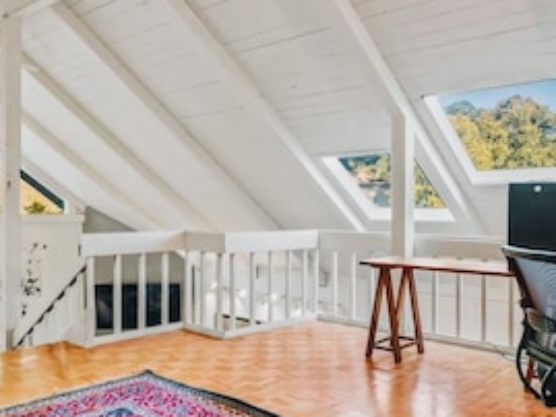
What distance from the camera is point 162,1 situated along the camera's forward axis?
442cm

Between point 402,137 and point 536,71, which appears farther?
point 402,137

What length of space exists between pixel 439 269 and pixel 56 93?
178 inches

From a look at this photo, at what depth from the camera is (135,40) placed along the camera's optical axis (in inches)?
203

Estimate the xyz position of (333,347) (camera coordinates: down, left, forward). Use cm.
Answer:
(105, -43, 444)

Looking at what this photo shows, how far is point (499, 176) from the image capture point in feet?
14.9

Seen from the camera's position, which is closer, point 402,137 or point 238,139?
point 402,137

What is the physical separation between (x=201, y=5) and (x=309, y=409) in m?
3.00

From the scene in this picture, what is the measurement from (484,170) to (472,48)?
1.24 metres

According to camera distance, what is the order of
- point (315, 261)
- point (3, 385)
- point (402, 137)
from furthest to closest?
point (315, 261) > point (402, 137) > point (3, 385)

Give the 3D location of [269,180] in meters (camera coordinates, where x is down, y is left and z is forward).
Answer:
(-0.28, 0.06, 6.15)

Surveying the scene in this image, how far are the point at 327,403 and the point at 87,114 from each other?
183 inches

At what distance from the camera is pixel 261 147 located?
5.68m

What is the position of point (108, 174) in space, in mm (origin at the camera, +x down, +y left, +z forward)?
(-427, 2129, 7787)

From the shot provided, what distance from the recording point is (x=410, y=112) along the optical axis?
4.42 metres

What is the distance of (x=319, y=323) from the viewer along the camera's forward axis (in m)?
5.37

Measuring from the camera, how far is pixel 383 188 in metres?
5.52

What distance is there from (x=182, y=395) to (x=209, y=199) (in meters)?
3.97

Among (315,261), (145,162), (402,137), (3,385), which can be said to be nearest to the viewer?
(3,385)

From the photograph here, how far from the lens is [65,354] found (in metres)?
4.37

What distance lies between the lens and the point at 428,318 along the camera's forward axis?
591 centimetres

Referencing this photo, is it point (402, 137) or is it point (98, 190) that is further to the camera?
point (98, 190)

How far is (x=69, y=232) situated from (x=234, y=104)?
4.23m
